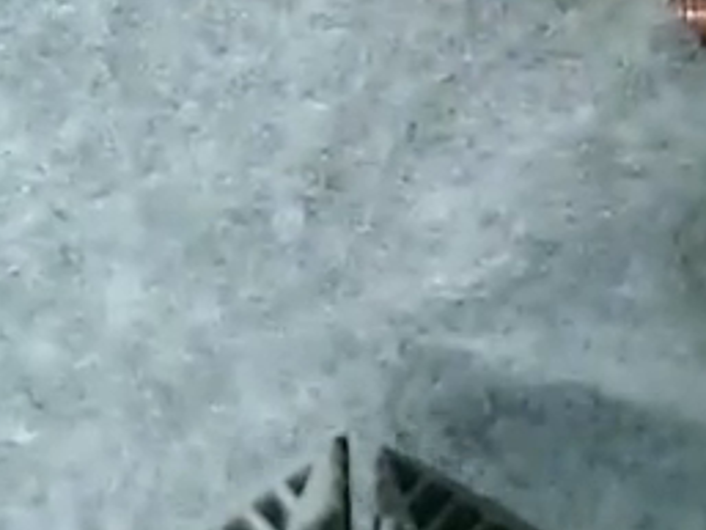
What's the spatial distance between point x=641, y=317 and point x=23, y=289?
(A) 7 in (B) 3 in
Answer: (B)
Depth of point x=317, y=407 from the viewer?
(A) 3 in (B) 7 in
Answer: (B)
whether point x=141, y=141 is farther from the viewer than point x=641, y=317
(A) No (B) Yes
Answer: (B)
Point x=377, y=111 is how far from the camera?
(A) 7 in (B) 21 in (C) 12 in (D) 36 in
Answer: (A)
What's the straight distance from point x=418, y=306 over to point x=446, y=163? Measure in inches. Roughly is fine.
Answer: 1 in.
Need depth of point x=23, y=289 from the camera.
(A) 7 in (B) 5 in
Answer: (A)
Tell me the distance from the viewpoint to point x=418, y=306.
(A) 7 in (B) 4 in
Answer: (A)
